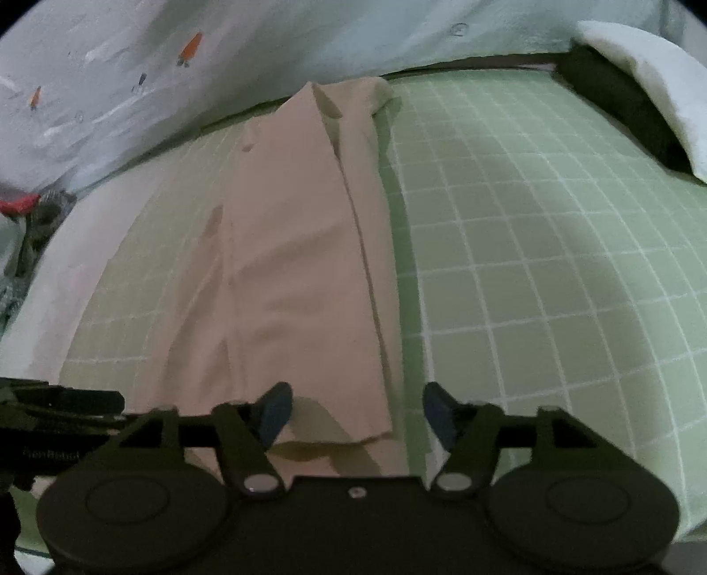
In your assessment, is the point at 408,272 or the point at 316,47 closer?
the point at 408,272

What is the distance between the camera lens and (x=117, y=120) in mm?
449

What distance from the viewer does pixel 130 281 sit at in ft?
0.997

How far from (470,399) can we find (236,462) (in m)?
0.138

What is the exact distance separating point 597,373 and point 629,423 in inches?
1.50

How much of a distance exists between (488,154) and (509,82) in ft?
0.905

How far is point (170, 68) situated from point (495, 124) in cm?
53.7

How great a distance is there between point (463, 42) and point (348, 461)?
57.6cm

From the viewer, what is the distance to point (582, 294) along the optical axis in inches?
7.37

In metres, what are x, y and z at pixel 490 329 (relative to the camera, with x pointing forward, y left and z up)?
(0.187, -0.079, -0.012)

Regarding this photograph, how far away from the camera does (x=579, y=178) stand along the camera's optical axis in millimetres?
250

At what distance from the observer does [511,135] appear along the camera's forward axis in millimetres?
307

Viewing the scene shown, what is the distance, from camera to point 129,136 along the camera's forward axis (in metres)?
0.483

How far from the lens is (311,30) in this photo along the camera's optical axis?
37.2 centimetres

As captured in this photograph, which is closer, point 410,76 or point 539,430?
point 539,430

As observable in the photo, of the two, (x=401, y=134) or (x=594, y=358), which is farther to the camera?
(x=401, y=134)

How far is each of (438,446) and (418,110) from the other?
0.397m

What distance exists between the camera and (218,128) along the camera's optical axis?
51.1 cm

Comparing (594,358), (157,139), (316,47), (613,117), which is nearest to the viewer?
(594,358)

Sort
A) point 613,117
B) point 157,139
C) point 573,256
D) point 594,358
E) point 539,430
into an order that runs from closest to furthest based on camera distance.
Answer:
point 539,430 < point 594,358 < point 573,256 < point 613,117 < point 157,139

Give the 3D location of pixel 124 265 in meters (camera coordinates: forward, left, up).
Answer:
(0.327, 0.288, 0.054)

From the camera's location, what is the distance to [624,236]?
0.669 feet

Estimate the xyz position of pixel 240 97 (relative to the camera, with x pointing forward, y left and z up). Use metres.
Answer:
(0.476, 0.214, 0.380)
